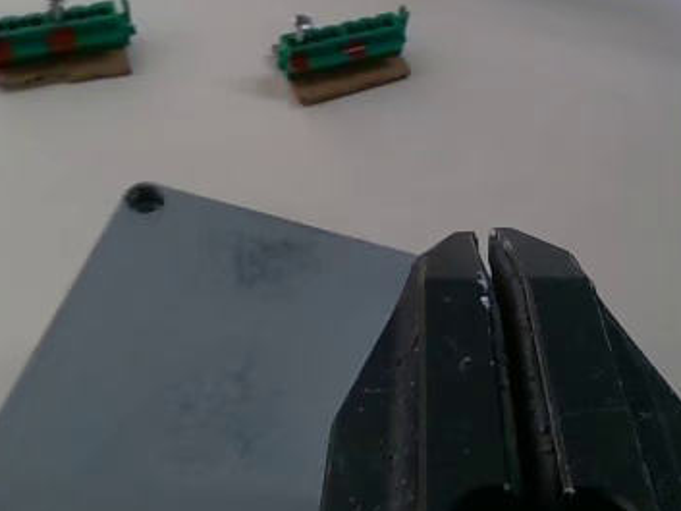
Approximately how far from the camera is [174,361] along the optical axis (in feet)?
0.43

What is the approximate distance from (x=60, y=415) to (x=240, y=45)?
0.528ft

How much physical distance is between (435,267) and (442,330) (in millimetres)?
10

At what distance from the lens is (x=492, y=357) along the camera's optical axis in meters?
0.07

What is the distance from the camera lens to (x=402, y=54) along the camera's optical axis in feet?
0.85

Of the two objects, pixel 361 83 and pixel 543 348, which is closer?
pixel 543 348

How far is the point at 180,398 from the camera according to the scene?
0.424 feet

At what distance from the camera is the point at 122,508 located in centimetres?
11.9

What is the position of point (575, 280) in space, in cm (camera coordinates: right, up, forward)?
(2.4, -0.3, 7.5)

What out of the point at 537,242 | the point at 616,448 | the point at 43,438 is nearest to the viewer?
the point at 616,448

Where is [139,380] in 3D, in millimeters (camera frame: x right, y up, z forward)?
(-33, -20, 130)

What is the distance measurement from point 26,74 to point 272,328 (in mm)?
144

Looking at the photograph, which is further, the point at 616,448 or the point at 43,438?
the point at 43,438

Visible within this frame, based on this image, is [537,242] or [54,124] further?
[54,124]

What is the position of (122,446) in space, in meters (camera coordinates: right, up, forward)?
(-0.033, -0.029, 0.124)

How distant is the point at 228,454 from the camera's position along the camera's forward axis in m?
0.12

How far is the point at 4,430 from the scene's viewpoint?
0.407ft

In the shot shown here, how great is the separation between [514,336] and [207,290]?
8.0 cm

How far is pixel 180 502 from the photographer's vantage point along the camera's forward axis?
0.393 feet

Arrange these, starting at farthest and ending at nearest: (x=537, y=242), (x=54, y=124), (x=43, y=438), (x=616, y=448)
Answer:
1. (x=54, y=124)
2. (x=43, y=438)
3. (x=537, y=242)
4. (x=616, y=448)

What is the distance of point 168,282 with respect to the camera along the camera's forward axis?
142mm

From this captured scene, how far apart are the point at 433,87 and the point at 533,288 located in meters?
0.19

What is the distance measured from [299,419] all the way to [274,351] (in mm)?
13
